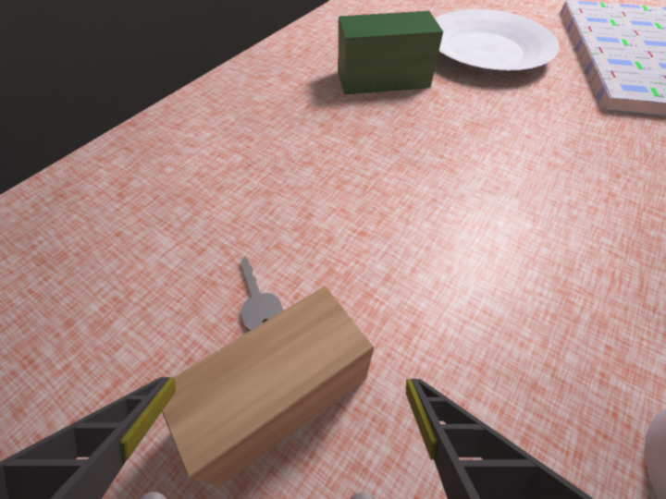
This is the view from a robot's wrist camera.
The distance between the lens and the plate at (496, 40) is 43.4 cm.
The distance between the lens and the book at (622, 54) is 39.4 cm.
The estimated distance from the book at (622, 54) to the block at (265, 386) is 49.3 cm.
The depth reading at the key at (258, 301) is 23.2 cm.
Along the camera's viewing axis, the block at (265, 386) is 15.7 cm out.
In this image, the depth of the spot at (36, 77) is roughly 159.1 cm.
